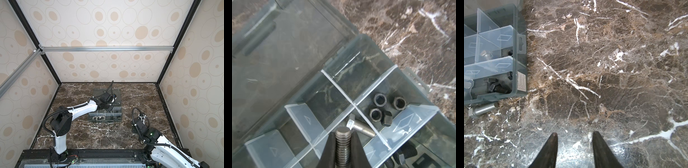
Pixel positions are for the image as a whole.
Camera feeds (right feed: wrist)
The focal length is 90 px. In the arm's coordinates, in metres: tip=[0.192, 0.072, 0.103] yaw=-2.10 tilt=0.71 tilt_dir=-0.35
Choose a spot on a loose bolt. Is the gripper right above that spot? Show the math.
Loose bolt: at (483, 109)
Where the gripper would land: (581, 122)
Error right in the image ≈ -0.212 m
Error up in the image ≈ 0.022 m
Image right, in the arm's axes = (cos(yaw), sin(yaw)) = (cos(-2.10), sin(-2.10)) = (-0.505, -0.863)
Image up, in the arm's axes = (-sin(yaw), cos(yaw)) = (0.863, -0.505)
Move = error right × image right + error up × image up = -0.212 × (-0.505, -0.863) + 0.022 × (0.863, -0.505) = (0.126, 0.172) m
New position = tip + move = (0.192, 0.072) + (0.126, 0.172) = (0.318, 0.244) m
Distance to move = √(0.126² + 0.172²) = 0.213 m
Lined up (within 0.02 m)? 0.213 ≥ 0.02, so no
